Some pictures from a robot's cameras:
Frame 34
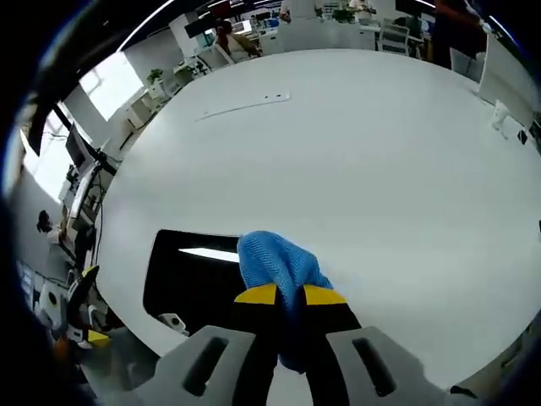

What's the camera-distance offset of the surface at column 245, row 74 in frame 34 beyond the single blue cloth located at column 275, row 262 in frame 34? 44.6 cm
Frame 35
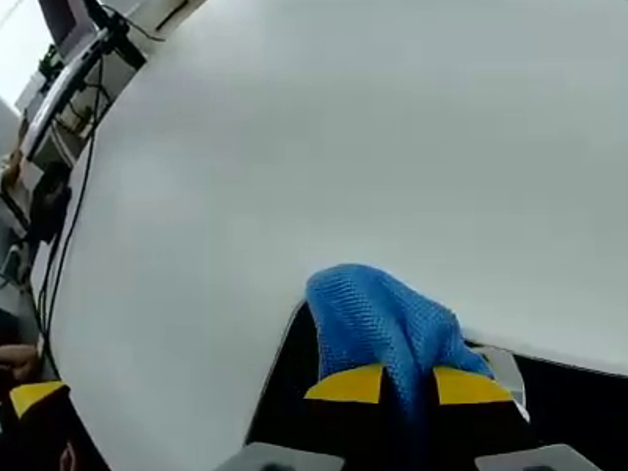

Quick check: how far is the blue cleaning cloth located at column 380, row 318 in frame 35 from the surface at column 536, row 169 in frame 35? 11.3 cm
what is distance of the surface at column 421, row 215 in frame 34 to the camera 18.1 cm
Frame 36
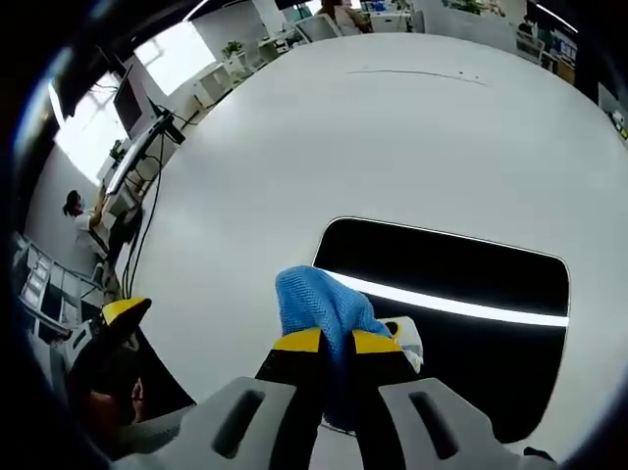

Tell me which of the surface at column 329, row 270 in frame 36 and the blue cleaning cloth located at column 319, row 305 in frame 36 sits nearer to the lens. the blue cleaning cloth located at column 319, row 305 in frame 36
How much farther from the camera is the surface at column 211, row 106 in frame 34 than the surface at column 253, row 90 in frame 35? 18.7 cm
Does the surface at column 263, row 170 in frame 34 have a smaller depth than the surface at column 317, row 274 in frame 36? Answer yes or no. no
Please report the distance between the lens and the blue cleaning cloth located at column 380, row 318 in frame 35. 10.5 cm
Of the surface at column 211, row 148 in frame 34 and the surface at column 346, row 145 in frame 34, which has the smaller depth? the surface at column 346, row 145 in frame 34
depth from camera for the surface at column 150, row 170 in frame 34 37.7 cm
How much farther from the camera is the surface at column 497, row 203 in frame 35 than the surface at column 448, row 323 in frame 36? 3.0 cm
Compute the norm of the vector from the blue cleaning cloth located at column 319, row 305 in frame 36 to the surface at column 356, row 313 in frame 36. 2.1 cm
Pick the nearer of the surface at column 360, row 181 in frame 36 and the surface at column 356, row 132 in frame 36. the surface at column 360, row 181 in frame 36
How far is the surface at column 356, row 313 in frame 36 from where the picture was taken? 10.6 cm
